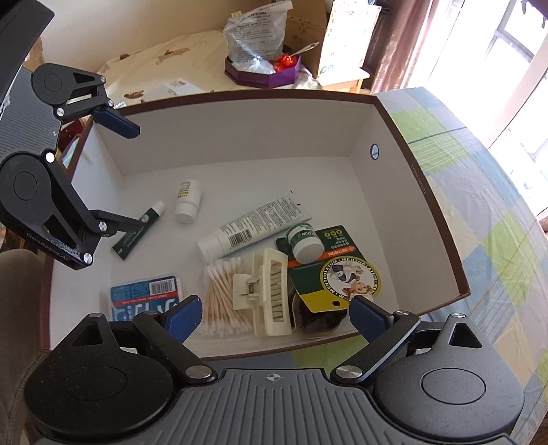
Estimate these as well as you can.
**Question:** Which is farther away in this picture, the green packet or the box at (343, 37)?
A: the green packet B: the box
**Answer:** B: the box

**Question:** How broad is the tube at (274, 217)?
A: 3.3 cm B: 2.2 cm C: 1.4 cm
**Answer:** A: 3.3 cm

